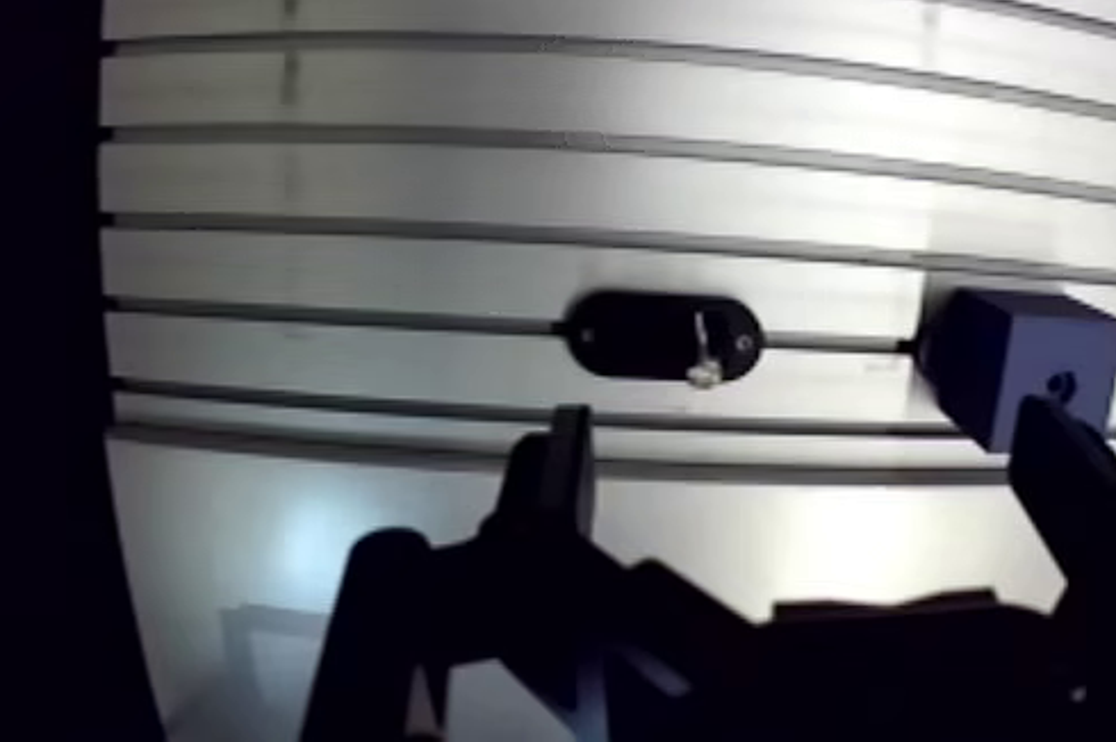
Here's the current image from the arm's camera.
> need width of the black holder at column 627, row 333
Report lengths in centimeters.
4.5 cm
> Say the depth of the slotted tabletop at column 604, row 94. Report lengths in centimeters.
44.0 cm
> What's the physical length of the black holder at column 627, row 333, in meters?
0.114 m
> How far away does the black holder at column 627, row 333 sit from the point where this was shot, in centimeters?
45.7 cm
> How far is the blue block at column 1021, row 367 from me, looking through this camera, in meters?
0.417 m
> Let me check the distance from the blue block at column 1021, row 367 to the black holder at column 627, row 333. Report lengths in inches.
8.1 in
